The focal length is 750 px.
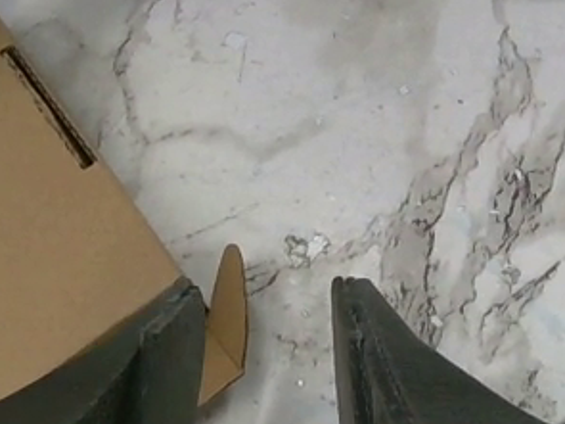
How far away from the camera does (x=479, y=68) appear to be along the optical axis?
0.764 ft

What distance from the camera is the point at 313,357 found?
0.197m

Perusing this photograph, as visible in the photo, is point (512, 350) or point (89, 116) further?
point (89, 116)

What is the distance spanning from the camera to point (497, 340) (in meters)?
0.194

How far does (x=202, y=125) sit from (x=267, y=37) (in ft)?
0.128

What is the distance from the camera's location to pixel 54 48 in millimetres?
254

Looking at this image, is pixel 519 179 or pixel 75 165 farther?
pixel 519 179

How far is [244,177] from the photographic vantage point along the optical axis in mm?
224

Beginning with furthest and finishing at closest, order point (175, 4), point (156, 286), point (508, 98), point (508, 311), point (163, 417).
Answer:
point (175, 4), point (508, 98), point (508, 311), point (156, 286), point (163, 417)

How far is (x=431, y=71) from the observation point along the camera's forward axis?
234 millimetres

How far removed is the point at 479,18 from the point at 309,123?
2.67 inches

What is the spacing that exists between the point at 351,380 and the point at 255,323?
0.322ft

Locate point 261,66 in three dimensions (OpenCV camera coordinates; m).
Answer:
(-0.007, -0.047, 0.242)

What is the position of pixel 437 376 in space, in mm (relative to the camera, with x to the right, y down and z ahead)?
(19, 20, 92)

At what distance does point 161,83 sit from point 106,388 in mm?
166

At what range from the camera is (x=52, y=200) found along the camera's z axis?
18.9cm

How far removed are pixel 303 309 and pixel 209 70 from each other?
8.7 centimetres

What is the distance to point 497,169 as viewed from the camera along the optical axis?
0.710 ft

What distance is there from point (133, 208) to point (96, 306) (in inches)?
1.03

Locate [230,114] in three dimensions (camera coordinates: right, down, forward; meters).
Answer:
(-0.016, -0.031, 0.235)

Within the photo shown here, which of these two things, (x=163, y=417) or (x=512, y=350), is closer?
(x=163, y=417)

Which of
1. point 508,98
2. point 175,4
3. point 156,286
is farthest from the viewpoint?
point 175,4

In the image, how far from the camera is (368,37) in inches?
9.57
